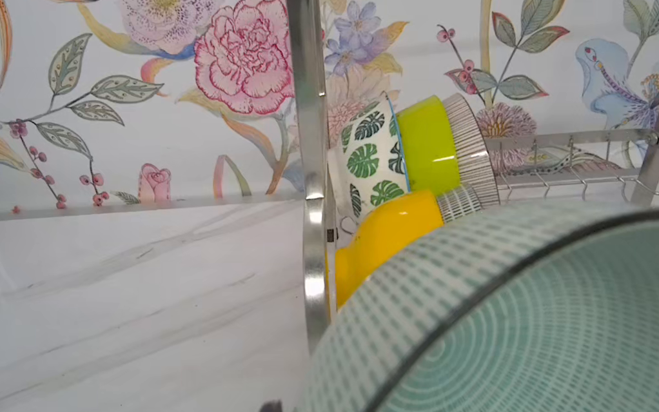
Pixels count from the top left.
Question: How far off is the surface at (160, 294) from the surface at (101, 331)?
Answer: Straight line: 5.8 cm.

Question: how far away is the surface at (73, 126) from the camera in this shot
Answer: That's 53.6 cm.

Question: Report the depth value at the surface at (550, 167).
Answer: Somewhere near 56.5 cm.

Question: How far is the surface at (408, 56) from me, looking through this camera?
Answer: Roughly 50.9 cm.

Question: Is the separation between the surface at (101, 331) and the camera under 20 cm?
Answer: no

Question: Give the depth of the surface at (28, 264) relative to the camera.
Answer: It's roughly 47.1 cm from the lens.

